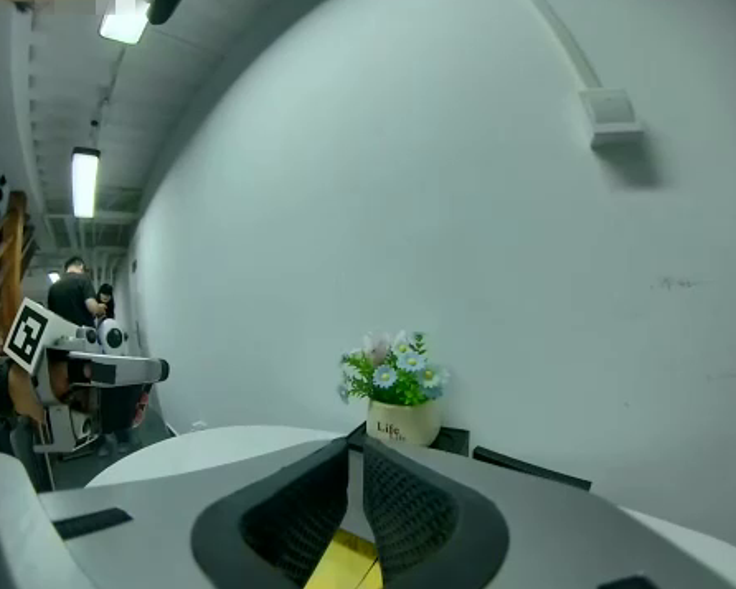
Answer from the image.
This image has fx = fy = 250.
pixel (253, 289) camera distance	0.780 metres.
pixel (253, 289) / pixel (284, 243) distance	0.214 metres.
more distant: pixel (543, 434) or pixel (284, 243)	Pixel (284, 243).
farther from viewpoint pixel (327, 540) vs pixel (200, 449)	Pixel (200, 449).
larger camera distance pixel (330, 497) or pixel (533, 134)	Pixel (533, 134).
dist pixel (200, 449) to pixel (330, 497)	0.619 metres.
